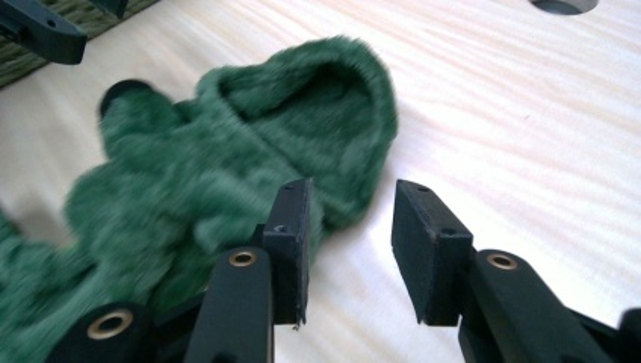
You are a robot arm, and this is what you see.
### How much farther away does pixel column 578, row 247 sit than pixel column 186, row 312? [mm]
roughly 100 mm

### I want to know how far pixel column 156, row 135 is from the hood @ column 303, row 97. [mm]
roughly 91 mm

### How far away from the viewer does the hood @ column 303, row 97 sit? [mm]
roughly 213 mm

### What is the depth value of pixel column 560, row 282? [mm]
roughly 156 mm

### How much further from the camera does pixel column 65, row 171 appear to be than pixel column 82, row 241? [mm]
roughly 70 mm

